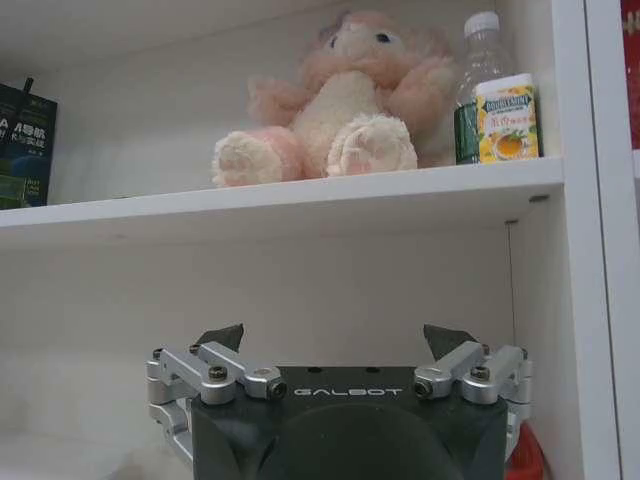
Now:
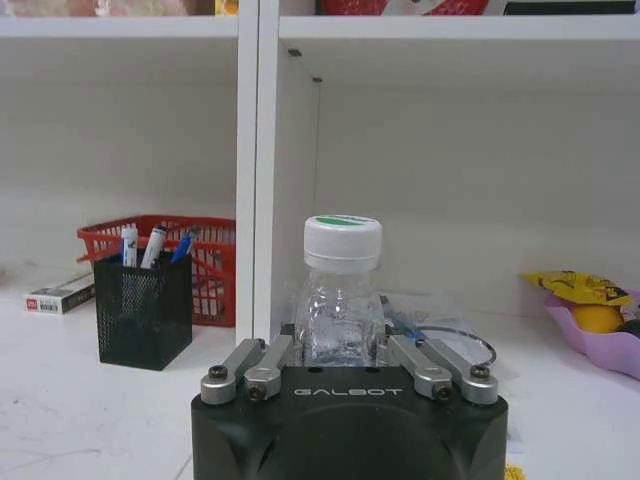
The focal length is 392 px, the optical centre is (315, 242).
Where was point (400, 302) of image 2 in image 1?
out of view
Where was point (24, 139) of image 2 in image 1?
[174, 303]
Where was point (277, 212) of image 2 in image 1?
out of view
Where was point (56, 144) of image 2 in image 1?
[209, 308]
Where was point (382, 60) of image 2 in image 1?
out of view
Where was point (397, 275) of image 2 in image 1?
out of view
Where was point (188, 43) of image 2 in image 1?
[462, 196]
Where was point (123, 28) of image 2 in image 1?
[383, 185]
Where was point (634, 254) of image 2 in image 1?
out of view
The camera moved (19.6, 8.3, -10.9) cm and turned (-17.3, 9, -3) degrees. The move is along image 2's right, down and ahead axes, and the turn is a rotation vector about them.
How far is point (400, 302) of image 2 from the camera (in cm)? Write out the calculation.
Match in image 1: out of view, so can't triangulate
Depth ≈ 55.9 cm
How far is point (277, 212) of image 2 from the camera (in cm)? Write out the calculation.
Match in image 1: out of view, so can't triangulate
Depth ≈ 40.1 cm
